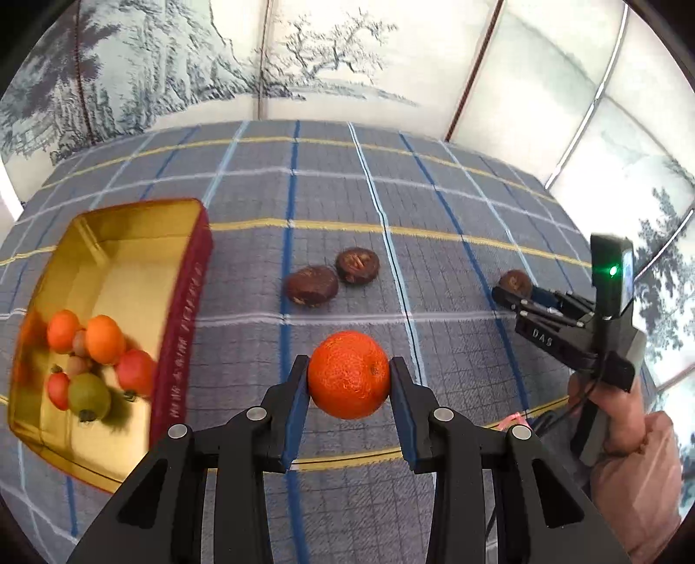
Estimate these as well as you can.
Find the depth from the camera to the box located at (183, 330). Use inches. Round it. 6 in.
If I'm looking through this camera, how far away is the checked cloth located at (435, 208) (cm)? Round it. 33 cm.
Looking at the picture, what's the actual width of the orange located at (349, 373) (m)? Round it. 0.03 m.
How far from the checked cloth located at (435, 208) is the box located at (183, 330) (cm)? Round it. 32 cm.
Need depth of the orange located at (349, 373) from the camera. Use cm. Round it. 10 cm.
